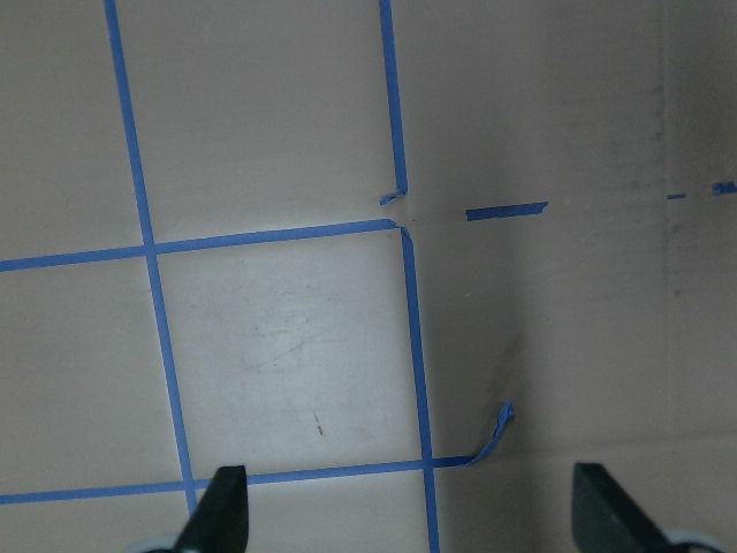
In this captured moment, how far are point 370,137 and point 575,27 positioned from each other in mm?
203

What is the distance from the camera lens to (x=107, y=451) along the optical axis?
53.4cm

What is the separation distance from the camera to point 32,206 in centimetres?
49.8

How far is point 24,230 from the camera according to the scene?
0.502 meters

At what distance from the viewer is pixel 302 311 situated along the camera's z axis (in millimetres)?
509

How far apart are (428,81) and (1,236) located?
42.5cm

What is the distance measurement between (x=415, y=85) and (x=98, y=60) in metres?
0.285

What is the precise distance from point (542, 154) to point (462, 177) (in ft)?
0.247

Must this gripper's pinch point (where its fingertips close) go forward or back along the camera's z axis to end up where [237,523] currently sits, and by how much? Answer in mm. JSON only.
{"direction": "back", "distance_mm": 27}

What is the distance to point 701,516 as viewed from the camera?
0.533 m

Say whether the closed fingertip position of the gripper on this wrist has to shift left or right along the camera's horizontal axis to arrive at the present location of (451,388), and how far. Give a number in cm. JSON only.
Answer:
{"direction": "right", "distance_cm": 6.5}

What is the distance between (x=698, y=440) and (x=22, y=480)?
68.0 centimetres

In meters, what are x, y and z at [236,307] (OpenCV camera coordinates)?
(-0.131, 0.030, 0.509)

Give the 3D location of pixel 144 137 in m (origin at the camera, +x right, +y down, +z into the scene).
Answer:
(-0.209, -0.127, 0.487)

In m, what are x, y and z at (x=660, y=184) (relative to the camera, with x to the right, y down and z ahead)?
(0.262, -0.083, 0.485)

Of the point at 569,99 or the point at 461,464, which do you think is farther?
the point at 461,464

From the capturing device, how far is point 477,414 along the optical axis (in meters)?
0.521

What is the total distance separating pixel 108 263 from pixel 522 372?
40.8cm

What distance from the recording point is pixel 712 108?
1.555ft

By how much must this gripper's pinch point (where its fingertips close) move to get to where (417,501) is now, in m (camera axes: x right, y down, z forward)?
(0.032, 0.169, 0.375)

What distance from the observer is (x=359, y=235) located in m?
0.497

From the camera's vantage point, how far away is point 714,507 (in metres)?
0.531

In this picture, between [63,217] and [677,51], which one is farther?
[63,217]

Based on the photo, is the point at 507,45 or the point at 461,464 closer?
the point at 507,45

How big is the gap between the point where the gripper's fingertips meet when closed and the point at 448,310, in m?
0.351
